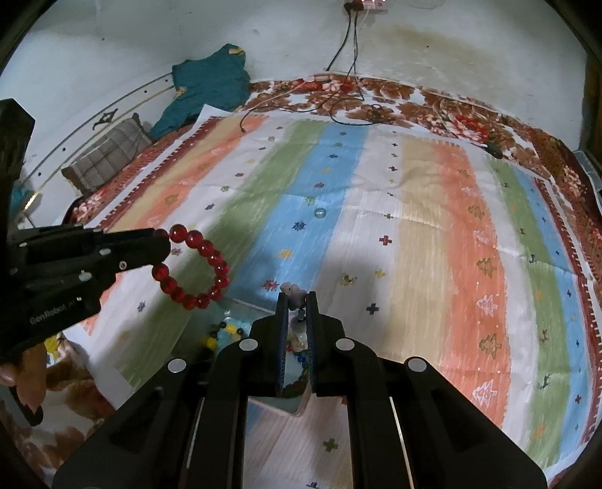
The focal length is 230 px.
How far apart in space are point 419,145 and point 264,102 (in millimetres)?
616

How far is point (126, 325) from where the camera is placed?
0.273 meters

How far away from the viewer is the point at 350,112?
2.250 ft

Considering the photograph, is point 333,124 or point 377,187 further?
point 333,124

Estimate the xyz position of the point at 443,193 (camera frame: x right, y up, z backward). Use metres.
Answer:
(0.295, 0.109, -0.404)

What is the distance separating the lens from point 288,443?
0.174 meters

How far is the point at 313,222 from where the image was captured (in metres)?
0.384

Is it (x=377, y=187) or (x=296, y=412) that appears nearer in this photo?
(x=296, y=412)

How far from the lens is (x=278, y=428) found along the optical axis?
0.616 ft

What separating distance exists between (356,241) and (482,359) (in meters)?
0.262

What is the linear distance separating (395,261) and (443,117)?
67.8cm

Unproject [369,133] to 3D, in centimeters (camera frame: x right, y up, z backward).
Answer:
(19.5, 31.8, -58.0)

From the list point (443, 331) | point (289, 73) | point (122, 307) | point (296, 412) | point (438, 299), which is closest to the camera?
point (296, 412)

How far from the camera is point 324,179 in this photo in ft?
1.498

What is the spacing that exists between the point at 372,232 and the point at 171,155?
667 mm

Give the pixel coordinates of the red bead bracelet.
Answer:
(196,271)

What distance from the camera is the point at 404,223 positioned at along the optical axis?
14.17 inches

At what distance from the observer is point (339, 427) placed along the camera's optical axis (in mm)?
183
